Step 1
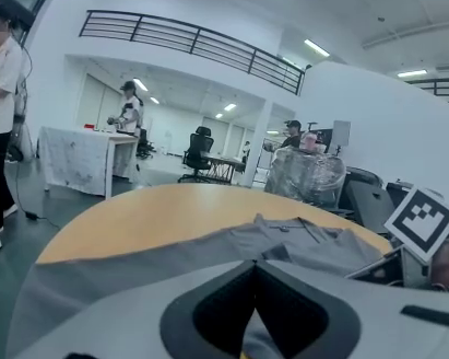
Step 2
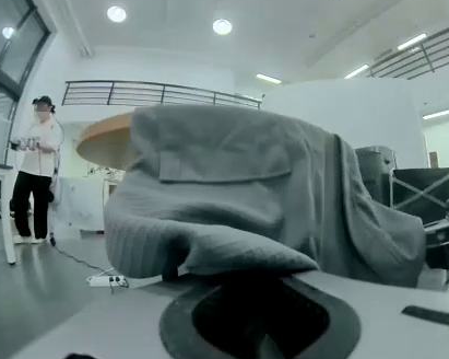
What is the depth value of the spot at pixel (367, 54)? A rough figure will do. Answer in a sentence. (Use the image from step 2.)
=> In camera coordinates, the spot at pixel (367, 54) has a depth of 4.0 metres.
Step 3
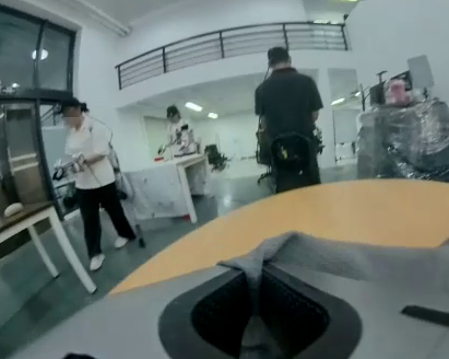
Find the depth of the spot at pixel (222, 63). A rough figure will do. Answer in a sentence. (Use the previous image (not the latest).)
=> The camera sees the spot at pixel (222, 63) at a depth of 5.2 metres.
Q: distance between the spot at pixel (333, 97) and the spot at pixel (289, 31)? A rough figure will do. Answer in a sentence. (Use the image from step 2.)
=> A straight line from the spot at pixel (333, 97) to the spot at pixel (289, 31) would be 4.0 metres long.
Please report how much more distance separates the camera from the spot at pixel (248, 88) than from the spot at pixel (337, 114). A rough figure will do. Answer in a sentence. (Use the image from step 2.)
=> How much farther the spot at pixel (248, 88) is than the spot at pixel (337, 114) from the camera: 4.1 metres.
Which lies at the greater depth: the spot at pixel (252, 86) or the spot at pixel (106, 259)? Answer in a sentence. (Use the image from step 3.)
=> Between the spot at pixel (252, 86) and the spot at pixel (106, 259), the one lying at greater depth is the spot at pixel (252, 86).
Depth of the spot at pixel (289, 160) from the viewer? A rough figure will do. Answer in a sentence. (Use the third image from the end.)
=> The camera's distance to the spot at pixel (289, 160) comes out to 1.4 metres.
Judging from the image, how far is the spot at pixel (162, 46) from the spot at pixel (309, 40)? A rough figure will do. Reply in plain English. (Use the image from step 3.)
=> Straight-line distance, the spot at pixel (162, 46) to the spot at pixel (309, 40): 3.7 metres.
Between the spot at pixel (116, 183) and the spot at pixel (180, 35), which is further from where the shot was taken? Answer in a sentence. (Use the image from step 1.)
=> Looking at the spot at pixel (180, 35) and the spot at pixel (116, 183), the one further back is the spot at pixel (180, 35).
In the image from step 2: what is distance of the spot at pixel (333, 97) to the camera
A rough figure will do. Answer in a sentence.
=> The camera is separated from the spot at pixel (333, 97) by 2.3 metres.
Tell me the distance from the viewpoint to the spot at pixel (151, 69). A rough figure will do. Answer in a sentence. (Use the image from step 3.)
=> By my estimate, the spot at pixel (151, 69) is 3.8 metres from the camera.
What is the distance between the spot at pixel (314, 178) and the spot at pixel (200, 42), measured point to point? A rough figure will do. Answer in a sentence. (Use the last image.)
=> A straight line from the spot at pixel (314, 178) to the spot at pixel (200, 42) would be 4.3 metres long.
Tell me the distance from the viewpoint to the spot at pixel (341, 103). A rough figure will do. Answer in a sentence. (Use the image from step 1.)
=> The spot at pixel (341, 103) sits 2.5 metres from the camera.
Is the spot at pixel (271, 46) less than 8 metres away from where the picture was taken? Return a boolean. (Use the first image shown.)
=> true
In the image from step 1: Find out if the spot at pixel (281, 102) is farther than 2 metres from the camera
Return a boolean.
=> true
